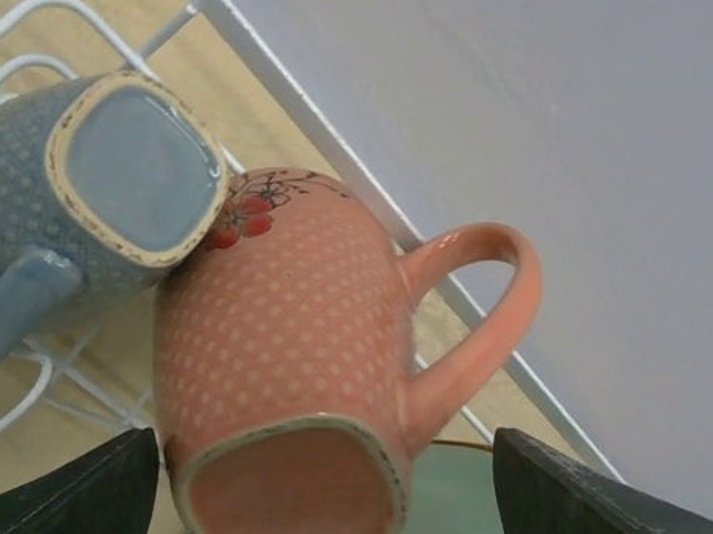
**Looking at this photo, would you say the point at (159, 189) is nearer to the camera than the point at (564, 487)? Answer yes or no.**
No.

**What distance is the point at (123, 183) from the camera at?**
About 15.4 cm.

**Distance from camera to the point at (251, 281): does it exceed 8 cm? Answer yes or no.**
Yes.

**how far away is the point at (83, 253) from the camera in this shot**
About 15.4 cm.

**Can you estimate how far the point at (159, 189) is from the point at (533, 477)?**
About 10.5 cm.

